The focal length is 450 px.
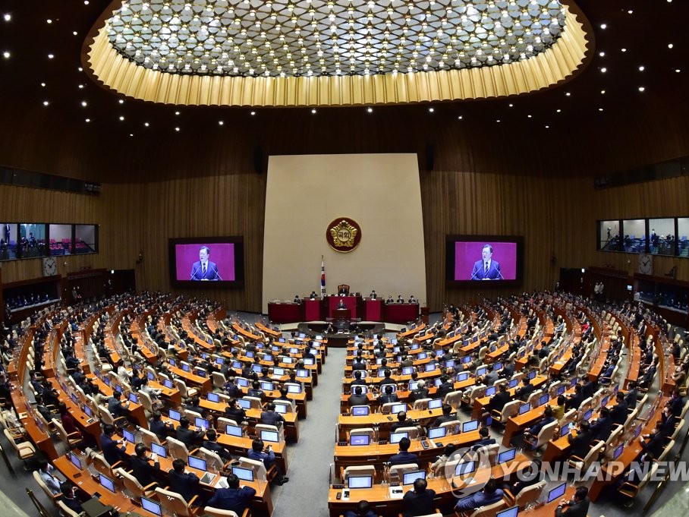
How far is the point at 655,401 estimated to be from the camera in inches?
401

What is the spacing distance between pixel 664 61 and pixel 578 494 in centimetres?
1739

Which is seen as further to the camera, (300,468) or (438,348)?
(438,348)

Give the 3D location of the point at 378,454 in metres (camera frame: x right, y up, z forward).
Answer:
(0.63, -3.63, 8.44)

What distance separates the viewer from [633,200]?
24.4 meters

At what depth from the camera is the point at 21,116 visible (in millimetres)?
21320

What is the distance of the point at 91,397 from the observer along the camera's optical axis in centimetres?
1072

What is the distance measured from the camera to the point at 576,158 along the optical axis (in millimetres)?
28219

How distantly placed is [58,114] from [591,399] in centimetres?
2606

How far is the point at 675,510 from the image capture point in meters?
1.64

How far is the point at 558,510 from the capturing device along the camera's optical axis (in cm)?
620

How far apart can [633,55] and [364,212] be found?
15489mm

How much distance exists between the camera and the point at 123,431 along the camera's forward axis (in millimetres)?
9096

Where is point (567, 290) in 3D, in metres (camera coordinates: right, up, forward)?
(14.24, -2.03, 29.12)

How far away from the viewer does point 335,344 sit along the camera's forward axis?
69.9 ft

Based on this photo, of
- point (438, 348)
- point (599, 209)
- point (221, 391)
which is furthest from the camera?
point (599, 209)

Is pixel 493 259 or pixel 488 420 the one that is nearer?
pixel 488 420

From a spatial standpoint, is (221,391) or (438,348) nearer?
(221,391)

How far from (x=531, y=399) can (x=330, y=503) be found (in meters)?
5.53

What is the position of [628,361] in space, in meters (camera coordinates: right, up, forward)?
(8.74, -3.18, 14.08)

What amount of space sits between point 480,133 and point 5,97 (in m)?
25.2

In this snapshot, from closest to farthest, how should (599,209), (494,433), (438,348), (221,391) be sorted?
1. (494,433)
2. (221,391)
3. (438,348)
4. (599,209)

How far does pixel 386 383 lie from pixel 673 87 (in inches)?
677
